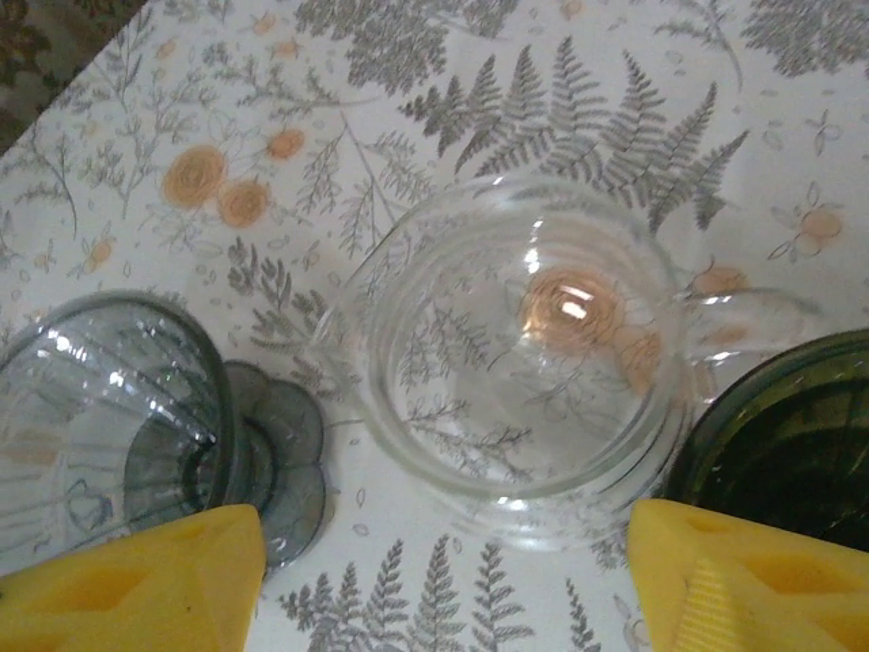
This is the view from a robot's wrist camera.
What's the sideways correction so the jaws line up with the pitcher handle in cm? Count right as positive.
11.2
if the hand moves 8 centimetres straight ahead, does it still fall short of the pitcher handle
Yes.
